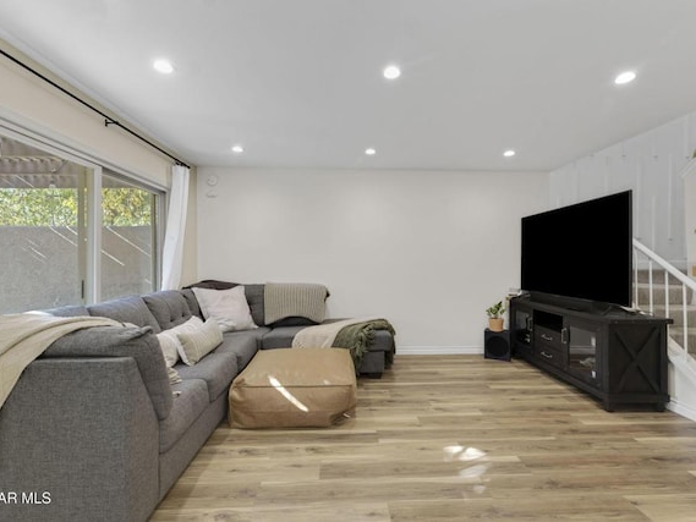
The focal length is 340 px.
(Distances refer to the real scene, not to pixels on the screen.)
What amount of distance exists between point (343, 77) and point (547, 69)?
1252 millimetres

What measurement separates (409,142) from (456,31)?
5.13 ft

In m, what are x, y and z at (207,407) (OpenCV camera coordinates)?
(-0.88, 0.92, 2.14)

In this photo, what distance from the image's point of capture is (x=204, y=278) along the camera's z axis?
423cm

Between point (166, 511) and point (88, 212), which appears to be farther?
point (88, 212)

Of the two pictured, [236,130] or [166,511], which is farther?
[236,130]

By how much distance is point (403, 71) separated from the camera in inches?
81.4

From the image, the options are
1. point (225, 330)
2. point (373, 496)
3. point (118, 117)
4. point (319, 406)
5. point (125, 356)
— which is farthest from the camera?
point (225, 330)

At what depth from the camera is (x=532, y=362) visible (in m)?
3.67

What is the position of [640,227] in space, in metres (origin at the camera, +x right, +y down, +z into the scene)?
(3.11, -0.35, 3.54)

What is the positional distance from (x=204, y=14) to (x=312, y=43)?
20.6 inches

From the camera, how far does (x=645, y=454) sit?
79.1 inches

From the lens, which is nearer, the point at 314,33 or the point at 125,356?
the point at 125,356

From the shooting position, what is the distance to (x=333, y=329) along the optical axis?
3394 mm

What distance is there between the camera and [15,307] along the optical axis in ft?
6.66

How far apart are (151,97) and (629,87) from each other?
3325 mm

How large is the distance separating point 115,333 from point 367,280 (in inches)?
120

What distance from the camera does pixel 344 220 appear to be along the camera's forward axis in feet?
13.9

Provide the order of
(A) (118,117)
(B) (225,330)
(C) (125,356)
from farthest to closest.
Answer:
1. (B) (225,330)
2. (A) (118,117)
3. (C) (125,356)

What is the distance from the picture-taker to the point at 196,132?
310 cm

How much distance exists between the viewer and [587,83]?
2.21 metres

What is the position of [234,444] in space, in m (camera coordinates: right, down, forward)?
(-0.72, 1.17, 2.18)

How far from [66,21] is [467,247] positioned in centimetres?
401
